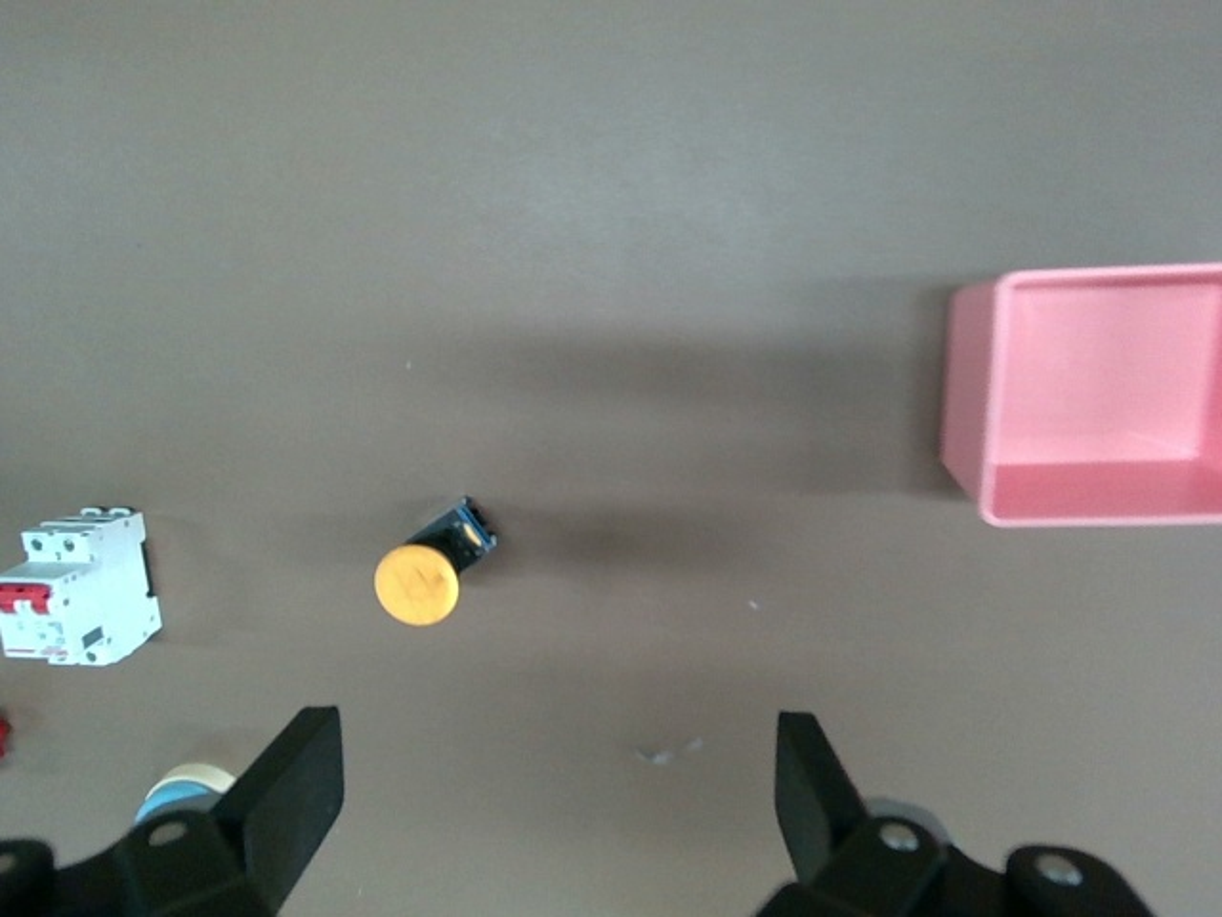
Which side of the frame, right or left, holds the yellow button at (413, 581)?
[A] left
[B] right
[A] left
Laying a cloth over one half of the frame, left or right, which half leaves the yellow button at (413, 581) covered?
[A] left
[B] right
[A] left
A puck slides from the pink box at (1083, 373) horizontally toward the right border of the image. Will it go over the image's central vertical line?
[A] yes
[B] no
[B] no
